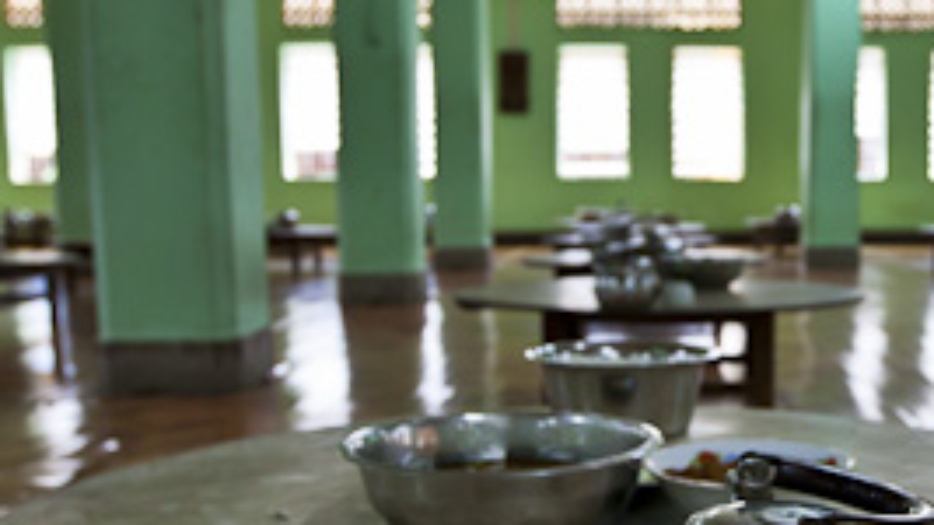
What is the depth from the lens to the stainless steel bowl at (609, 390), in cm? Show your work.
Edge pixels: (528, 350), (700, 396)
True size across the view ~ 22.9 cm
Size in pixels = sqrt((700 - 528)**2 + (396 - 350)**2) = 178 px
Focal length ~ 1380 px
Depth = focal length * true size / size in pixels = 1380 * 22.9 / 178 = 177.5 cm
